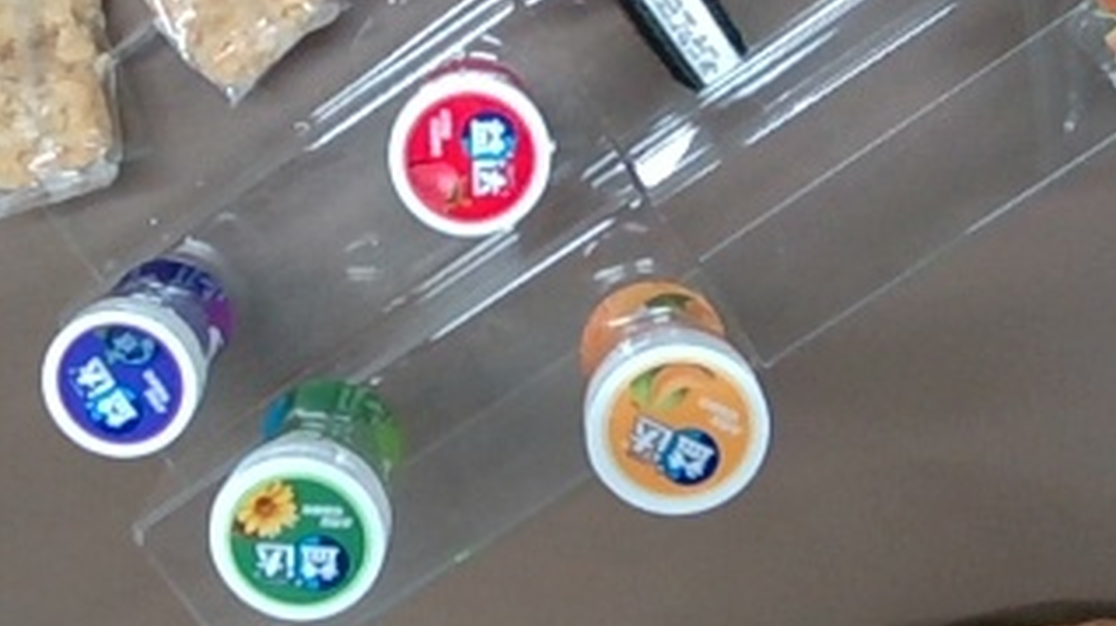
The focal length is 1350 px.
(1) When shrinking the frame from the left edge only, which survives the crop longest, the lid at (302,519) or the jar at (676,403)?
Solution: The jar.
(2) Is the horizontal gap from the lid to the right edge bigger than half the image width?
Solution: Yes.
